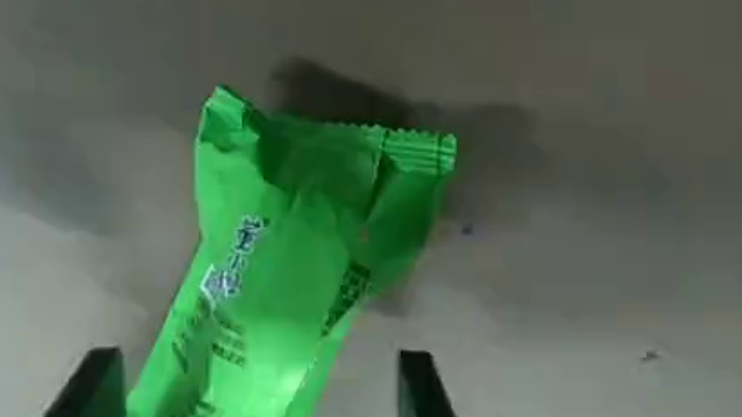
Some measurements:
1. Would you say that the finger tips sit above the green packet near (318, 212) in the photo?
no
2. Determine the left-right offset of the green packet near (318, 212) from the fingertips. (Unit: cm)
right by 1.2 centimetres
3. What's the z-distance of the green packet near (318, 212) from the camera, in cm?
14.1 centimetres
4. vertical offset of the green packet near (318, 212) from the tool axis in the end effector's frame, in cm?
up by 3.9 centimetres
